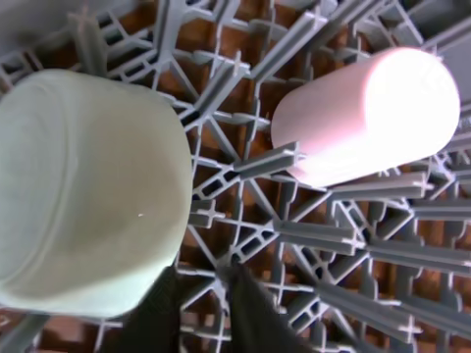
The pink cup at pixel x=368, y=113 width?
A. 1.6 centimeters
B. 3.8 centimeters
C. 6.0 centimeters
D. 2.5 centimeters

C

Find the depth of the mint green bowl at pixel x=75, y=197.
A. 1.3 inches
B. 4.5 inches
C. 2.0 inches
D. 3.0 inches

B

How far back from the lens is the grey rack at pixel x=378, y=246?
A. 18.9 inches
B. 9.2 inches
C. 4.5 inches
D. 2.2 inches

B

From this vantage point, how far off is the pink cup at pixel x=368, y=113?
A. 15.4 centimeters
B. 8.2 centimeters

A

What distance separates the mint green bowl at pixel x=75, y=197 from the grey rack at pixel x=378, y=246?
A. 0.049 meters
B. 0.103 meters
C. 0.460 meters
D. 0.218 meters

D

